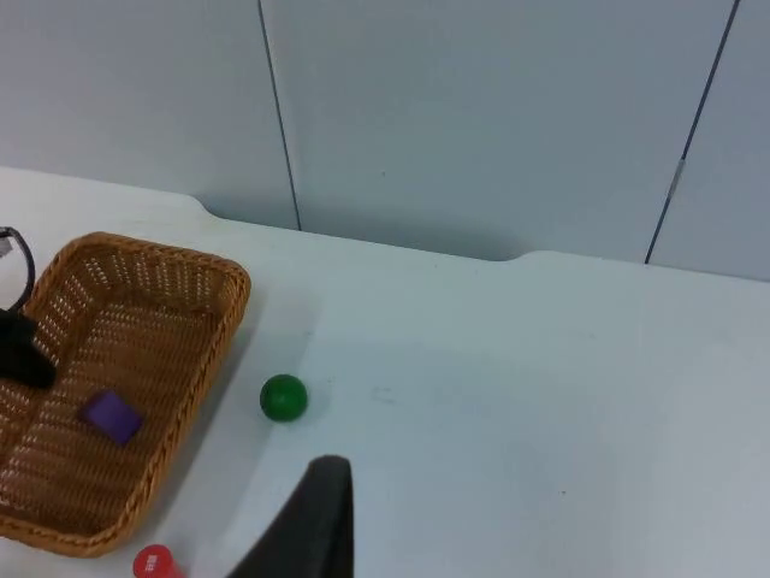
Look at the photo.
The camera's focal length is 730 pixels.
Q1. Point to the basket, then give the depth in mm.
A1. 182,363, 731 millimeters

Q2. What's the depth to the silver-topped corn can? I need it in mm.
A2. not found

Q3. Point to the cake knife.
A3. not in the image

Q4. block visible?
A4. yes

